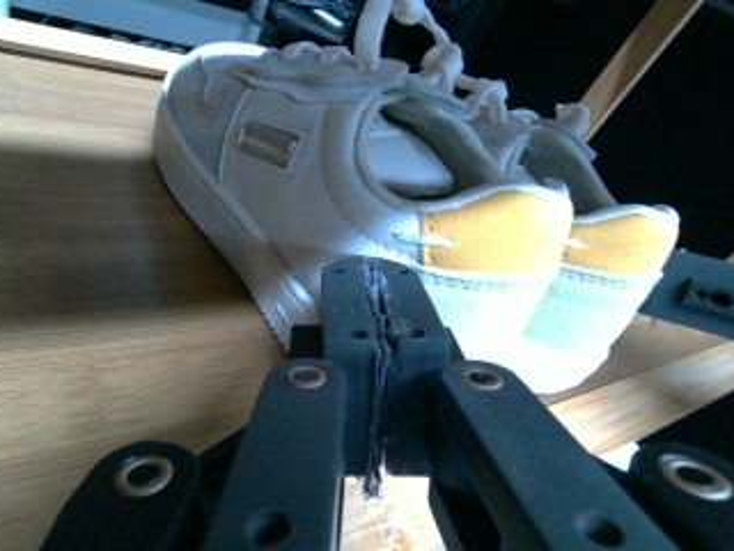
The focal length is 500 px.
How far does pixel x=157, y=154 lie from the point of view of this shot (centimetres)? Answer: 16.3 centimetres
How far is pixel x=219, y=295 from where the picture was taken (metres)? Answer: 0.143 metres
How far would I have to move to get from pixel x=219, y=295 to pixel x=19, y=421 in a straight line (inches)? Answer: 2.4 inches
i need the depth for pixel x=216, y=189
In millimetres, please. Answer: 143 millimetres
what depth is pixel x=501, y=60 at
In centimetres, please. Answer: 129.0 centimetres
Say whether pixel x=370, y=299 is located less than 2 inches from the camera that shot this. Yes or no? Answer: no
